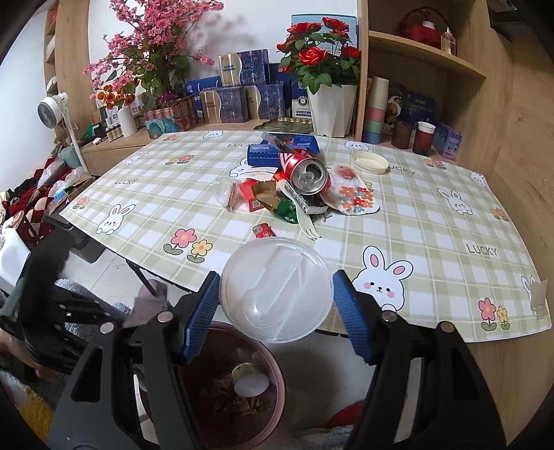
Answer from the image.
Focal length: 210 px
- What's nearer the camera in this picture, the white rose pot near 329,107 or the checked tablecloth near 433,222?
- The checked tablecloth
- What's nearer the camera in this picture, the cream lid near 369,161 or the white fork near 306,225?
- The white fork
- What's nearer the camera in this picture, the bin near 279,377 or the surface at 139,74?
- The bin near 279,377
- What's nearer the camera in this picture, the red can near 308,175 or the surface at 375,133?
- The red can near 308,175
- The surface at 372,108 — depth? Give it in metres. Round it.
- 0.56 metres
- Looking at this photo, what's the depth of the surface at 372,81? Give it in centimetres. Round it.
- 51 centimetres
